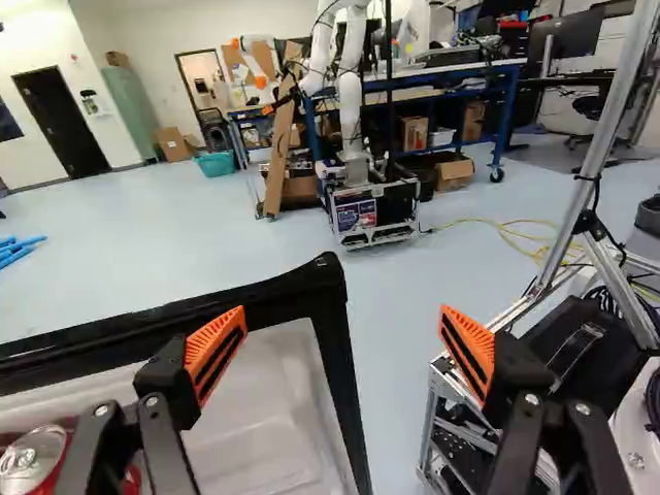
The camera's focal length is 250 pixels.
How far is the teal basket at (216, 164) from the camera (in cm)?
371.3
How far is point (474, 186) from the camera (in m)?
2.41
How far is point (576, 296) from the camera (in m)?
0.51
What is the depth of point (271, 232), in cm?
208.9
